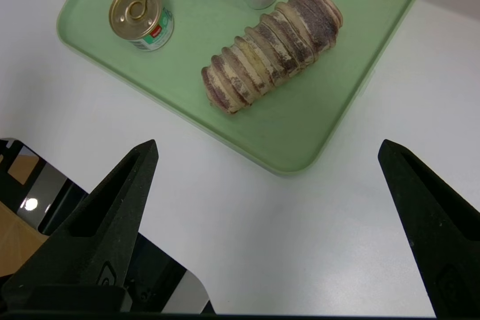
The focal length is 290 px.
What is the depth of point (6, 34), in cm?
41.1
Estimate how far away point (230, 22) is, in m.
0.330
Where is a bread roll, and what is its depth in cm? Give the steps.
Position in the image: (269, 56)
Opposite edges: (253, 26), (290, 78)
Apparent size = √((290 − 253)² + (78 − 26)²) = 64 px
Real size ≈ 6.2 cm
Depth = focal length × real size ÷ apparent size = 290 × 6.2 ÷ 64 = 28.1 cm
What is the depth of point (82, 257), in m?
0.068
